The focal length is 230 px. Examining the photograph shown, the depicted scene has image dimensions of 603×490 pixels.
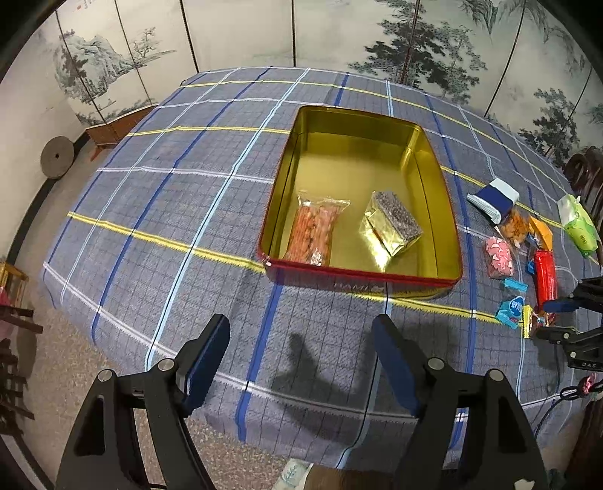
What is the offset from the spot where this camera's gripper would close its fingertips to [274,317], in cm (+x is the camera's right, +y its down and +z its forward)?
(-2.3, 1.9, 6.9)

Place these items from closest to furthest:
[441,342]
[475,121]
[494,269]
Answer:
[441,342] < [494,269] < [475,121]

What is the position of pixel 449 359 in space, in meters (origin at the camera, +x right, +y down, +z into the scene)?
(0.143, 0.099, 0.173)

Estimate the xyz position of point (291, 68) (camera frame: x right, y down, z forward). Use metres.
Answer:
(-0.023, -0.492, 0.463)

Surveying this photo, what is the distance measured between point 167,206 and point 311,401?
0.274 meters

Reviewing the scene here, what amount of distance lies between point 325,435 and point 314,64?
1207mm

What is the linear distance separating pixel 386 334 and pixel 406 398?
34mm

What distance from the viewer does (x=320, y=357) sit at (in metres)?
0.183

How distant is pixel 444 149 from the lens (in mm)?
310

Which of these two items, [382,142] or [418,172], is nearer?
[418,172]

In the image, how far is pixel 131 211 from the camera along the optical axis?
259 millimetres

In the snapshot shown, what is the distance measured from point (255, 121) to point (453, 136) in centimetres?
37.1

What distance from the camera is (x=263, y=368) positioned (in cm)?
17.9

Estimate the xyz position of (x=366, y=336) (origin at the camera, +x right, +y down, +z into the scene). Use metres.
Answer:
(0.058, 0.071, 0.190)

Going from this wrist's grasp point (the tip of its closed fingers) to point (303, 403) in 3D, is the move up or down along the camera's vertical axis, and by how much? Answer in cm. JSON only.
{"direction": "down", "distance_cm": 8.8}

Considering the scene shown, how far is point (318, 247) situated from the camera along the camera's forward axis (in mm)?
207

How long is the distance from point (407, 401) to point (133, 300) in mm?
262

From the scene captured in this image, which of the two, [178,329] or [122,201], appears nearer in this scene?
[178,329]

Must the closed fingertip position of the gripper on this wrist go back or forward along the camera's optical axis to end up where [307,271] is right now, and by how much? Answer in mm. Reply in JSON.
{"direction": "forward", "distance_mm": 43}

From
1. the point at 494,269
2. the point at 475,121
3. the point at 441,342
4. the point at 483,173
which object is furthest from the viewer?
the point at 475,121

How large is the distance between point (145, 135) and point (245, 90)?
234 mm

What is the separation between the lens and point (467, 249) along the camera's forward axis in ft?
0.743

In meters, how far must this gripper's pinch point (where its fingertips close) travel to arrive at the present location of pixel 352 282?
0.067

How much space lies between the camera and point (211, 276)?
0.217 m

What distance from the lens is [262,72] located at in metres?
0.454

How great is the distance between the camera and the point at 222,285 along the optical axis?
0.694 ft

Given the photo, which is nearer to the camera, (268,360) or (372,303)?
(268,360)
